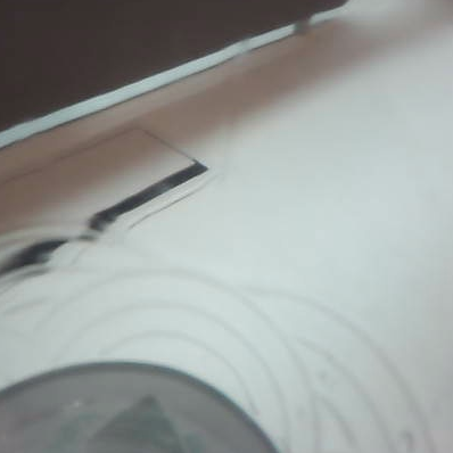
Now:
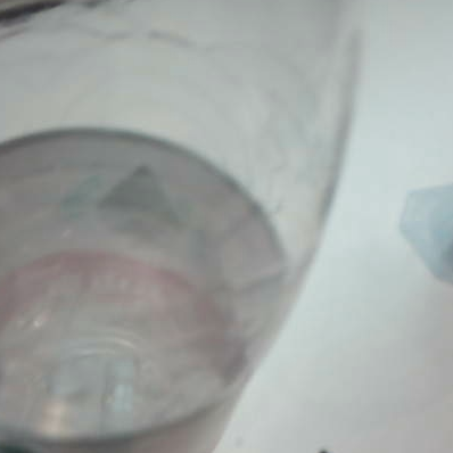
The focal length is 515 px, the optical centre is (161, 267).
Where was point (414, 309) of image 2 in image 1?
out of view
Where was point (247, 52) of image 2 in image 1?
[235, 303]
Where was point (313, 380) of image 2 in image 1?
out of view
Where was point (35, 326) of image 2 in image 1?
out of view
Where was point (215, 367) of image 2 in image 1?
out of view
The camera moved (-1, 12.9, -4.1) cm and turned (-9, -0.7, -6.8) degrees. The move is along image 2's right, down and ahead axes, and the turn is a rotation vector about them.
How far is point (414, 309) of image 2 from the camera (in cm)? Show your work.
In image 1: out of view, so can't triangulate
Estimated depth ≈ 24.0 cm
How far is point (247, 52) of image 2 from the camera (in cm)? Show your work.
In image 1: (235, 303)
Lens distortion: small
With the camera's turn undone = (235, 303) rotated by (9, 0.7, 6.8) degrees = (241, 231)
Parallax in y = 231 - 52 = 179 px
Pixels from centre = 231 - 267 = -36 px
Depth = (focal length · move down - pixels from centre · move ahead) / parallax = (515 · 12.9 - (-36) · (-4.1)) / 179 = (6643.5 - 147.6) / 179 = 6495.9 / 179 = 36.3 cm
